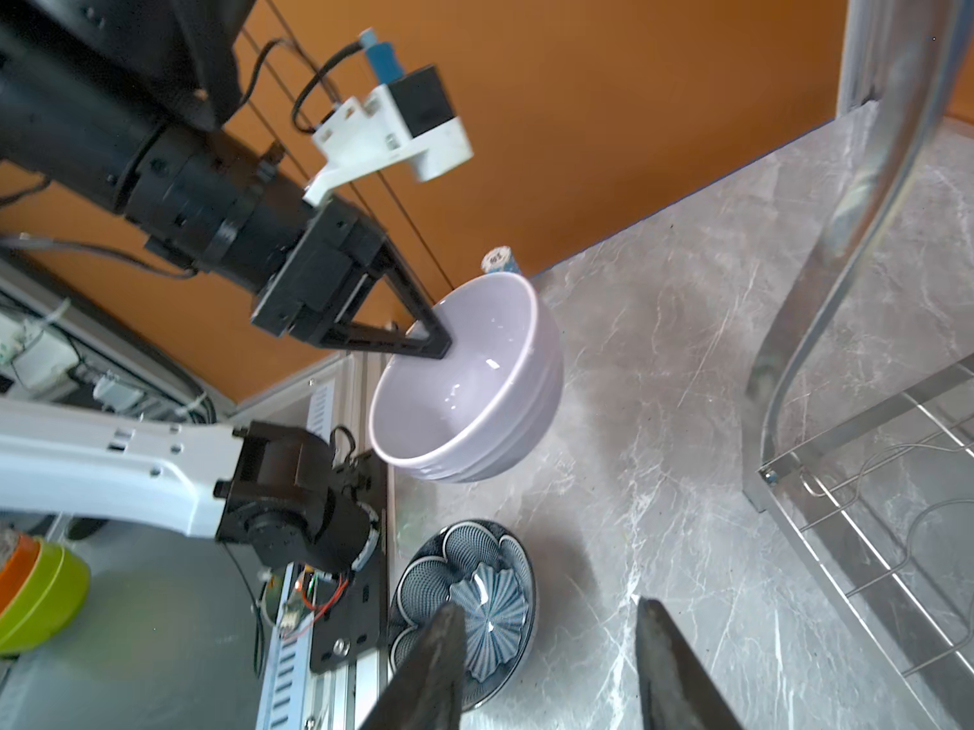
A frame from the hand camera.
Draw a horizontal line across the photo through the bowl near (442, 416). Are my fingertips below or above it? Below
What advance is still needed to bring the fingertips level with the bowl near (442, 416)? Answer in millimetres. Approx. 167 mm
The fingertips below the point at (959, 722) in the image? No
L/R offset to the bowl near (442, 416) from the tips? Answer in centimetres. 6.9 cm to the left
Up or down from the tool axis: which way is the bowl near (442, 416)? Down
